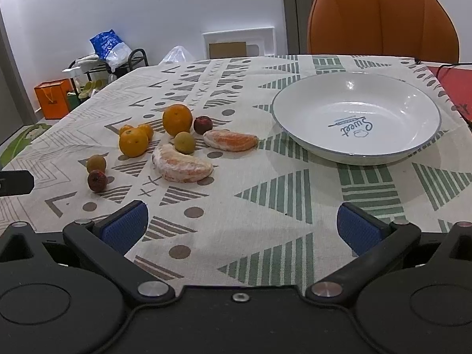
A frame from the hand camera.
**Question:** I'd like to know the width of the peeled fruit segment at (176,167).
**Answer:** Maybe 3.4 centimetres.

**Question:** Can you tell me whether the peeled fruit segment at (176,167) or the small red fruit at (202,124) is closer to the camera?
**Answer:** The peeled fruit segment is in front.

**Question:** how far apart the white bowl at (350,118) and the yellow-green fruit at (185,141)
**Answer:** I get 21.2 centimetres.

